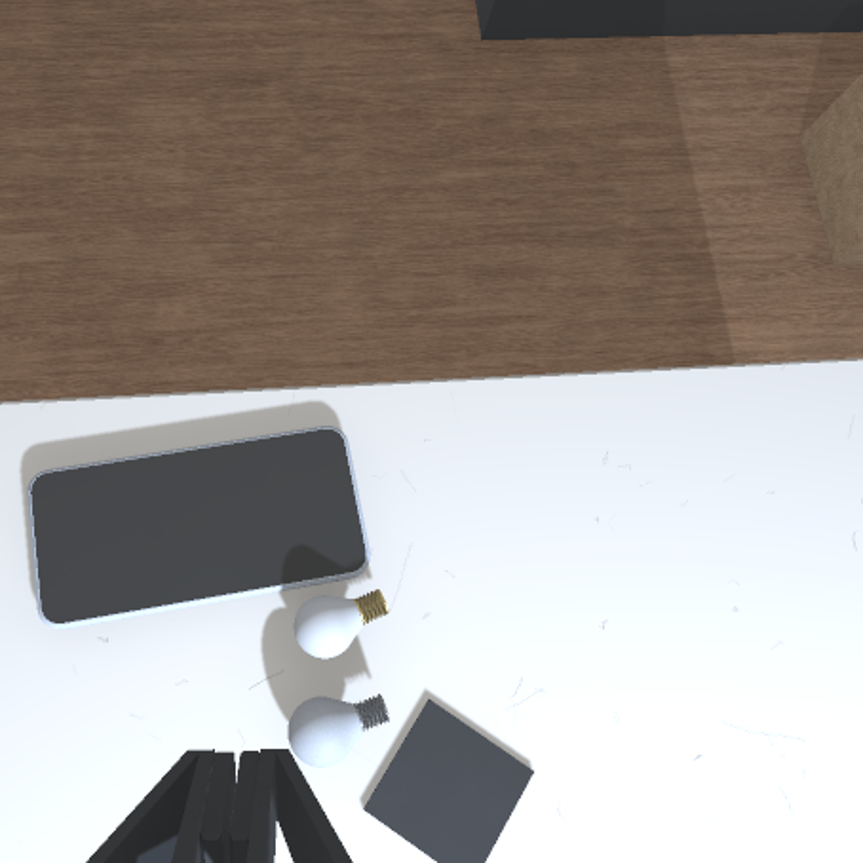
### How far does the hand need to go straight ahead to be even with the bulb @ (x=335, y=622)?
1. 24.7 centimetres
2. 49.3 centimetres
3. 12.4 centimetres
1

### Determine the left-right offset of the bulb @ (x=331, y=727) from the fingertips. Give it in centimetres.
1.5 centimetres to the right

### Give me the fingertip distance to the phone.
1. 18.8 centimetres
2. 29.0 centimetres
2

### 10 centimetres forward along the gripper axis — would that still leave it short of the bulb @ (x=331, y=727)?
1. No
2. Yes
2

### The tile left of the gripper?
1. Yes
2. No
2

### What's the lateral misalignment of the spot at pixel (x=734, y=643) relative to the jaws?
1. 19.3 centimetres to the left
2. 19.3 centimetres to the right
2

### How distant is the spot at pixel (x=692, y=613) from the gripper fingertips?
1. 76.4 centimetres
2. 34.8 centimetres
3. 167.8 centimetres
2

